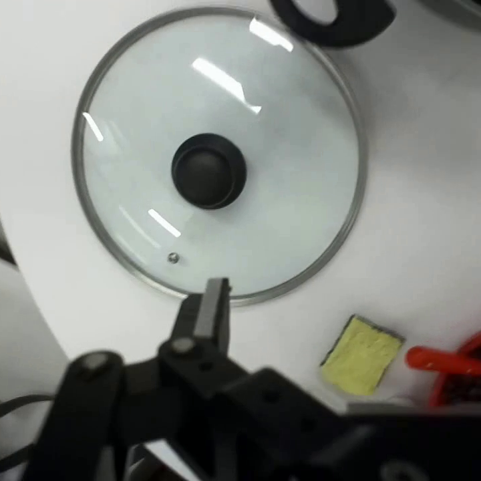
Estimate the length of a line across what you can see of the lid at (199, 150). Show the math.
Real size: about 25.2 cm
Opposite edges: (73, 132), (365, 174)
Apparent size = sqrt((365 - 73)^2 + (174 - 132)^2) = 295 px
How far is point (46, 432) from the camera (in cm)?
8.9
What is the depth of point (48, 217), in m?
0.450
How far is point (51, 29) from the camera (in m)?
0.401
